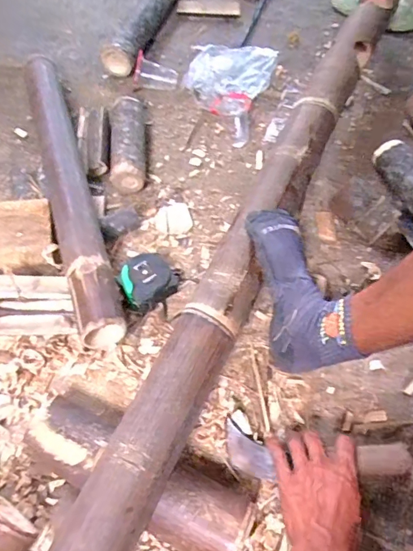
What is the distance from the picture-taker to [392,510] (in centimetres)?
56.7

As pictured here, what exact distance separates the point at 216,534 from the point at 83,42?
100.9 centimetres

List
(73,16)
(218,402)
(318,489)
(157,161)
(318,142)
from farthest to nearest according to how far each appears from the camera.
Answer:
(73,16) → (157,161) → (318,142) → (218,402) → (318,489)

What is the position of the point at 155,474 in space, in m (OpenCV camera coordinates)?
(-0.053, 0.209, 0.480)

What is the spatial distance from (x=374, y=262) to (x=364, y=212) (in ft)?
0.268

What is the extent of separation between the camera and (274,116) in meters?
0.890

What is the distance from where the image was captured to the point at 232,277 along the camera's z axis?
1.901ft

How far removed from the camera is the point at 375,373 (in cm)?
64.2

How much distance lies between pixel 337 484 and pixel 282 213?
332 millimetres

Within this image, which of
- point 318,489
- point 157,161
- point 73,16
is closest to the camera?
point 318,489

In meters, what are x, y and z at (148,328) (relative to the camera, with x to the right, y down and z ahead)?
(-0.085, 0.077, 0.662)

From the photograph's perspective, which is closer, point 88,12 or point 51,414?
point 51,414

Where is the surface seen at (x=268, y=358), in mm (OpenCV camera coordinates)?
(88, 118, 650)

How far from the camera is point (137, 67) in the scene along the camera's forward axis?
0.892 meters

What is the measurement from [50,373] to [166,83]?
61.7 cm

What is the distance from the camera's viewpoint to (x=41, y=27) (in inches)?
38.72

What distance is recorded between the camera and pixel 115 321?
567 mm

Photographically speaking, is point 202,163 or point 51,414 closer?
point 51,414

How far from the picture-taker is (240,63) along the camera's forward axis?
2.946 feet

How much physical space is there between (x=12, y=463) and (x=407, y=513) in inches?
19.30

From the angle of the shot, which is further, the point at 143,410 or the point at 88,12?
the point at 88,12

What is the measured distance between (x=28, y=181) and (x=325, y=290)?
0.510 m

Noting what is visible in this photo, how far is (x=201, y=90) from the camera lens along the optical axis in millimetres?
889
